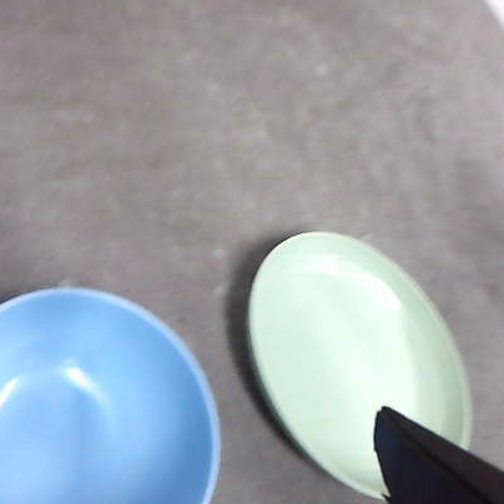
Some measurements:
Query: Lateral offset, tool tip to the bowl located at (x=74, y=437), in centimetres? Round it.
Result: The TCP must translate sideways to align with the bowl located at (x=74, y=437), by 6cm to the left.
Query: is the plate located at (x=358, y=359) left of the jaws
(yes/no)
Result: No
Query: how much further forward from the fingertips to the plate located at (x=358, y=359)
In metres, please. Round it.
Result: The plate located at (x=358, y=359) lies ahead of the gripper tips, along the gripper axis, by 0.28m.
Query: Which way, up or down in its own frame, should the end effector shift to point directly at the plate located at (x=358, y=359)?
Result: In the gripper frame, the vertical direction toward the plate located at (x=358, y=359) is down.
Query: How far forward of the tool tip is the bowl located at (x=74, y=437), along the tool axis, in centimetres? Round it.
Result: The bowl located at (x=74, y=437) lies ahead of the gripper tips, along the gripper axis, by 15cm.
